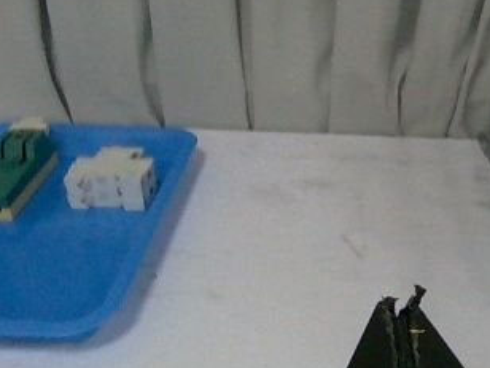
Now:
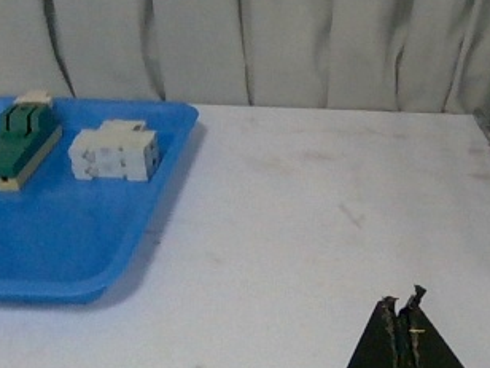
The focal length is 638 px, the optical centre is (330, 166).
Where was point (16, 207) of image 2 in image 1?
[9, 239]
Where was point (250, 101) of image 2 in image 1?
[250, 126]
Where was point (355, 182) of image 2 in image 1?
[357, 211]
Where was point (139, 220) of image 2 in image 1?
[135, 253]
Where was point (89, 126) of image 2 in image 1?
[86, 153]
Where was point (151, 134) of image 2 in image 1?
[149, 162]
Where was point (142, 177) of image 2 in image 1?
[139, 207]
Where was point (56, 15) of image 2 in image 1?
[53, 39]
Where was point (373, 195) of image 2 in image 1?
[375, 225]
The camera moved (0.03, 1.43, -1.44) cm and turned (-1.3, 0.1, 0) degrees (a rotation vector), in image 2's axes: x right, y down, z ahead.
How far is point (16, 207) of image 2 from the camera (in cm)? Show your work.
In image 1: (9, 239)
Lens distortion: small
Corrected for the turn = (9, 239) rotated by (1.3, -0.1, 0) degrees = (8, 224)
Disparity in y = 224 - 207 = 17 px
Pixels from centre = 224 - 166 = 58 px
Depth = (focal length * move down - pixels from centre * move ahead) / disparity = (638 * 1.43 - 58 * (-1.44)) / 17 = (912.34 - (-83.52)) / 17 = 995.86 / 17 = 58.6 cm
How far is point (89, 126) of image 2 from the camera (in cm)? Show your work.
In image 1: (86, 153)
Lens distortion: small
Corrected for the turn = (86, 153) rotated by (1.3, -0.1, 0) degrees = (85, 138)
Disparity in y = 138 - 126 = 12 px
Pixels from centre = 138 - 166 = -28 px
Depth = (focal length * move down - pixels from centre * move ahead) / disparity = (638 * 1.43 - (-28) * (-1.44)) / 12 = (912.34 - 40.32) / 12 = 872.02 / 12 = 72.7 cm
